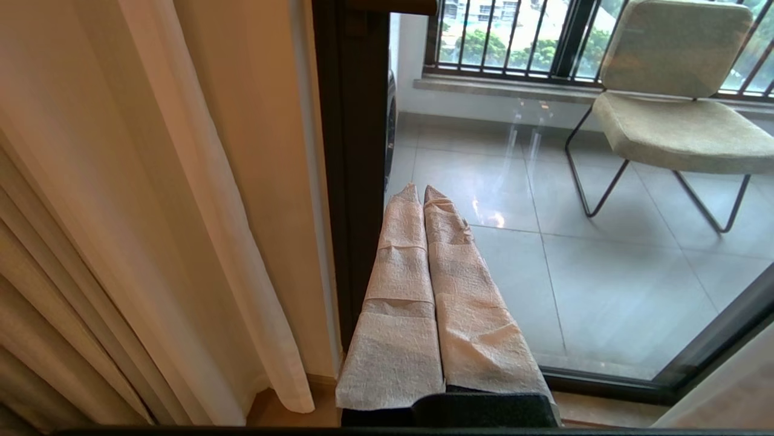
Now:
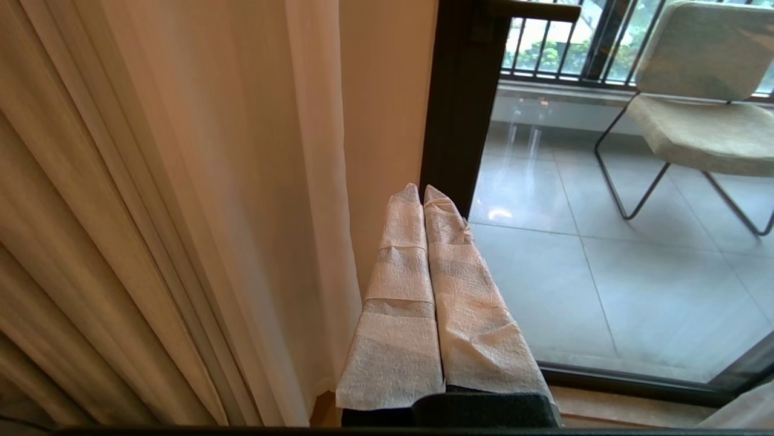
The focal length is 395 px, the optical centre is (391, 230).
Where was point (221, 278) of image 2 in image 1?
[107, 270]
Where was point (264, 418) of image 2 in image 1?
[191, 417]
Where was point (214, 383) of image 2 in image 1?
[127, 378]
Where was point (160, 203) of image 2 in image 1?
[28, 193]
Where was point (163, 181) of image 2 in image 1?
[26, 170]
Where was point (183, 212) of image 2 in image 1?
[51, 202]
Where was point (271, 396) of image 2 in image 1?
[189, 392]
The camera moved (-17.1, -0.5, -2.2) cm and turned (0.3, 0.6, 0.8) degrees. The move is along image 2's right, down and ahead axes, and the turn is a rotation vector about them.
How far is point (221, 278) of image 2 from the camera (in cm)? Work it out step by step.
Match in image 1: (107, 270)
Lens distortion: small
With the camera's turn undone = (107, 270) rotated by (-0.3, -0.6, -0.8) degrees = (101, 276)
Disparity in x = 101 - 221 = -120 px
Pixels from centre = 101 - 391 = -290 px
Depth = (focal length · move right - pixels from centre · move ahead) / disparity = (395 · (-17.1) - (-290) · (-2.2)) / (-120) = (-6754.5 - 638) / (-120) = -7392.5 / (-120) = 61.6 cm
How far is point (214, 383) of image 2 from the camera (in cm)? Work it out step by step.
Match in image 1: (127, 378)
Lens distortion: small
With the camera's turn undone = (127, 378) rotated by (-0.3, -0.6, -0.8) degrees = (123, 385)
Disparity in x = 123 - 214 = -91 px
Pixels from centre = 123 - 391 = -268 px
Depth = (focal length · move right - pixels from centre · move ahead) / disparity = (395 · (-17.1) - (-268) · (-2.2)) / (-91) = (-6754.5 - 589.6) / (-91) = -7344.1 / (-91) = 80.7 cm
